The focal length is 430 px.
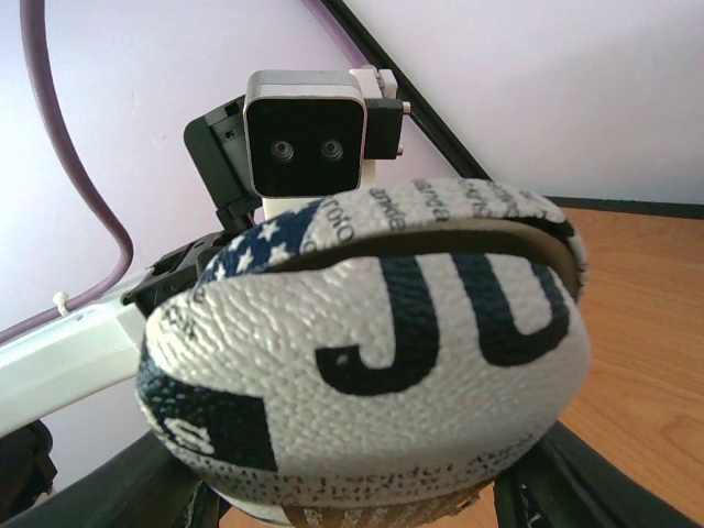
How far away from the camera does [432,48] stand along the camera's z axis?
583 mm

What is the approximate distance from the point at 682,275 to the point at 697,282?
0.02 m

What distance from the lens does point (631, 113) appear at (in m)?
0.42

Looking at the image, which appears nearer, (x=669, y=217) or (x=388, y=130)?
(x=388, y=130)

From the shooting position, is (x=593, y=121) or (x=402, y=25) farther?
(x=402, y=25)

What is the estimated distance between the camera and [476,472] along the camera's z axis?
64mm

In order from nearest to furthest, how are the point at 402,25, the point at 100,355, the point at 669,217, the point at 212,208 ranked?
the point at 100,355, the point at 669,217, the point at 402,25, the point at 212,208

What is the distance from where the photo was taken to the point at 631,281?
0.43 meters

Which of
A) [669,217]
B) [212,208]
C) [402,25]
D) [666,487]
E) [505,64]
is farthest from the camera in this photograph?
[212,208]

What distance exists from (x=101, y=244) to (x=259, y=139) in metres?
0.59

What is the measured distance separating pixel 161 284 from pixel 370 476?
21.5 centimetres

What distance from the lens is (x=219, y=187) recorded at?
0.24 metres

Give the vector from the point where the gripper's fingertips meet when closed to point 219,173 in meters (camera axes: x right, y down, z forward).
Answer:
(-0.074, -0.081, 0.141)

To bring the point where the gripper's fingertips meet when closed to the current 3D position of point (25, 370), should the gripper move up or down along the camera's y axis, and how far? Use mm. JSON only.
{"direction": "down", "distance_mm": 35}

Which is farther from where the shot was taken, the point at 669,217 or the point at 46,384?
the point at 669,217

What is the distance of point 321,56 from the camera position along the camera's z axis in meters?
0.68

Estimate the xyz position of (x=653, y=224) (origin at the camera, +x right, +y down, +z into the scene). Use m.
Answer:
(0.327, -0.040, 0.461)

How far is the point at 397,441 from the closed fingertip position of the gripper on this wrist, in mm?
41

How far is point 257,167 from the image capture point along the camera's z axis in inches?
6.18

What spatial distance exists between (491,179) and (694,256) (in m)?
0.40

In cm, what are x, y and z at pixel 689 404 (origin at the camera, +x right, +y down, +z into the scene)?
(25.4, 10.7, 32.1)

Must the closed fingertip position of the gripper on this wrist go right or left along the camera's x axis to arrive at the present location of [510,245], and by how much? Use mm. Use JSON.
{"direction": "right", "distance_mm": 21}

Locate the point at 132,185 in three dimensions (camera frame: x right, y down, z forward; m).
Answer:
(-0.327, -0.114, 0.638)

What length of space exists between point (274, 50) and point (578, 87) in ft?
1.44

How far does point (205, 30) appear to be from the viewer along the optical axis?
62.7 cm

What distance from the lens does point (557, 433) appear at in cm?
7.2

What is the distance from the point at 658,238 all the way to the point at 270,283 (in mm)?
514
